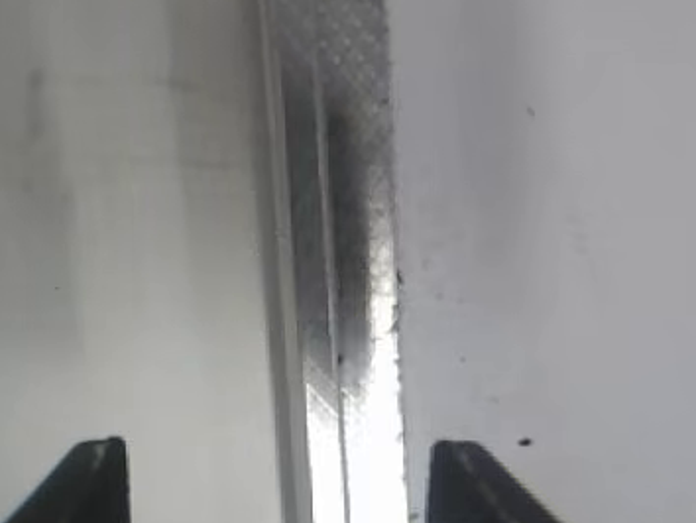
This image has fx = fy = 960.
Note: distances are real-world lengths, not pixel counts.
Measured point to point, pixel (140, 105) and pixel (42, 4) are 20 millimeters apart.
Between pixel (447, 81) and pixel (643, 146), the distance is 34 millimeters.
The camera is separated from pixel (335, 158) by 149 millimeters.
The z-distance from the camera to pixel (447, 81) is 149 millimeters.
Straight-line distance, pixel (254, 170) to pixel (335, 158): 13 millimeters.
